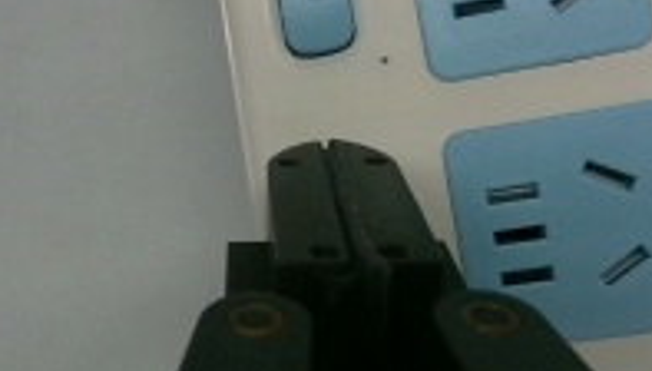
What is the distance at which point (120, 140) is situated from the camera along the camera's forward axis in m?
0.148

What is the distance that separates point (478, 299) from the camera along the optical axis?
76 mm

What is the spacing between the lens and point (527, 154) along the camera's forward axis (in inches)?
4.43

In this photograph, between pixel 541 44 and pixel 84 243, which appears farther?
pixel 84 243

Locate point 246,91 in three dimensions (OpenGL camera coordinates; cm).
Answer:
(-1.3, 1.5, -11.7)

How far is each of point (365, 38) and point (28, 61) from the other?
0.079 meters

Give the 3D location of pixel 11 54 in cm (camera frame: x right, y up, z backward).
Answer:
(-6.9, 2.8, -15.0)

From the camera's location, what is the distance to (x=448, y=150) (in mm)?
113

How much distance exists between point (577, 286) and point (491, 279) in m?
0.013

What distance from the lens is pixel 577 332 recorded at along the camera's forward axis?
0.112 meters

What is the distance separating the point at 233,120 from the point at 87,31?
0.123 ft

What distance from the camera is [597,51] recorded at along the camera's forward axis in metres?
0.111

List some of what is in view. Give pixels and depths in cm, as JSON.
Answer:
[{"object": "white power strip", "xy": [491, 87], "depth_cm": 11.3}]

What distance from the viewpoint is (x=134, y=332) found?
0.149 m

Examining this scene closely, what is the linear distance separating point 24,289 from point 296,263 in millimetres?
98

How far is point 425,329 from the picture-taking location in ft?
0.245

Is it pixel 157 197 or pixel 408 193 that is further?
pixel 157 197

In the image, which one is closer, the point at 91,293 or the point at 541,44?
the point at 541,44
